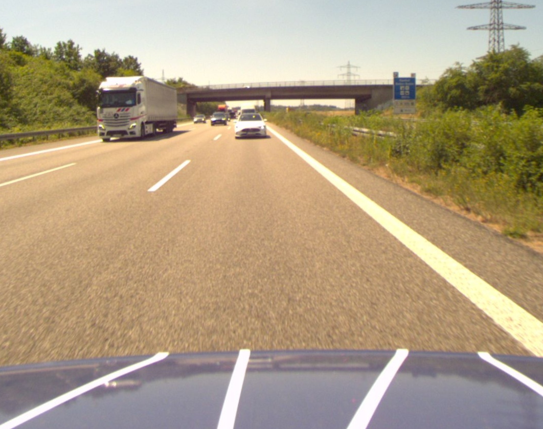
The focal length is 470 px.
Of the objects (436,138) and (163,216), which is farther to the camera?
(436,138)

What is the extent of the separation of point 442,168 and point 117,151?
14.8m

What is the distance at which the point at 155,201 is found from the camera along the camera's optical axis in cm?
891

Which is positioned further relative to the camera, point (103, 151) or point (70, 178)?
point (103, 151)

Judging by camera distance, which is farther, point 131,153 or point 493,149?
point 131,153

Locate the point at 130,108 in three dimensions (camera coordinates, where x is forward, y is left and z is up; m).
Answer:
(26.69, 8.52, 6.30)

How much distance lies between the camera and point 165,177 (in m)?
12.0

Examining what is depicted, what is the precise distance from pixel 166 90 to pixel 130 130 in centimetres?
1004

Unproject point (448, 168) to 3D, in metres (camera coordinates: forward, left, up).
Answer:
(10.42, -3.83, 1.07)

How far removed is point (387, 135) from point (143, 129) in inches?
725

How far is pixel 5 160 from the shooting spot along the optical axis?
17.7 m

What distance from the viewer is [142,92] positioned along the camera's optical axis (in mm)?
27774

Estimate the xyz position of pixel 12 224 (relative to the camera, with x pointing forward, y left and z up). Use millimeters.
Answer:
(7279, 4100, -129)

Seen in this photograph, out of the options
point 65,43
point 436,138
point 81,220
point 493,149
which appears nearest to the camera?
point 81,220

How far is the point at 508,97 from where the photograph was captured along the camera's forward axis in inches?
3028

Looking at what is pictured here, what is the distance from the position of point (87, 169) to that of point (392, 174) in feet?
29.8

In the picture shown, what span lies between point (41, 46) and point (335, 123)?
60.1 m

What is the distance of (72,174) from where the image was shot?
13172mm

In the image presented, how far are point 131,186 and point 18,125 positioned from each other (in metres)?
25.1

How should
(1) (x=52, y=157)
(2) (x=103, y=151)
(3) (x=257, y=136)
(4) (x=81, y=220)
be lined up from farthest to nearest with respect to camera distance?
(3) (x=257, y=136) > (2) (x=103, y=151) > (1) (x=52, y=157) > (4) (x=81, y=220)

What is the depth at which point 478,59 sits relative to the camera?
7827 centimetres

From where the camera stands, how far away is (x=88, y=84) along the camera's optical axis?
158ft

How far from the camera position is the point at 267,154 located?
17.2 m
